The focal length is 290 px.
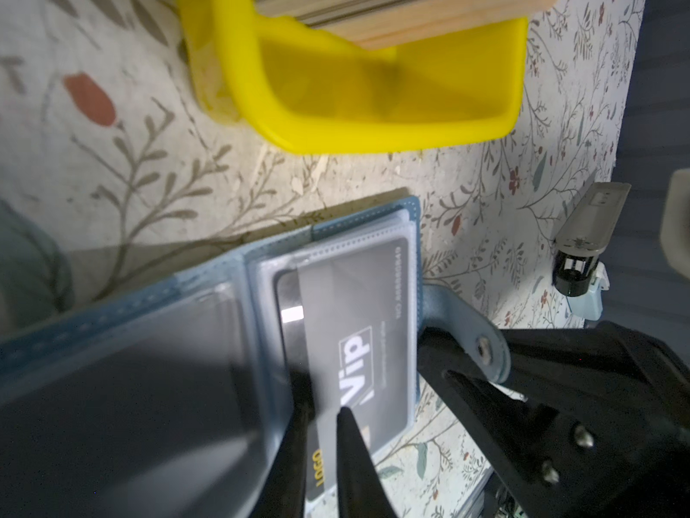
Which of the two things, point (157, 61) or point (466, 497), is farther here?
point (466, 497)

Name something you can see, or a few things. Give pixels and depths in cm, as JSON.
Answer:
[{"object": "half-sleeved credit card", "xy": [358, 313], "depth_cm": 10.1}]

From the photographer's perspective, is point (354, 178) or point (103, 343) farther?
point (354, 178)

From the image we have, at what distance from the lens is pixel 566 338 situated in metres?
0.131

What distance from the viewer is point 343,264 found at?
9.3cm

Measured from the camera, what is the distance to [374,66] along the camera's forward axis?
0.102 metres

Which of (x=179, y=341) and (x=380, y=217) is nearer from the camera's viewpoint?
(x=179, y=341)

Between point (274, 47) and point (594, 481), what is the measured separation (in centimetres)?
15.8

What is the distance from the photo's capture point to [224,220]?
0.248ft

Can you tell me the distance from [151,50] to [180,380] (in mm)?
71

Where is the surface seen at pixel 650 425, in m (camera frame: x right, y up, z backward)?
(0.085, -0.044, -0.090)

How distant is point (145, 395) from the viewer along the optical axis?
64mm

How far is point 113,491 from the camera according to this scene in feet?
0.204

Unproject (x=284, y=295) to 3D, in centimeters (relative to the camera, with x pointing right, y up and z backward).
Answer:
(-1.7, -1.0, -8.1)

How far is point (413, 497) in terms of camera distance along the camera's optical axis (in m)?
0.187

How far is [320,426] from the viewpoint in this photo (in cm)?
9.6

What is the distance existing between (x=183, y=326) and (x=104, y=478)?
0.035 m

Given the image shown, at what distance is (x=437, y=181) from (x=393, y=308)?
0.218 ft
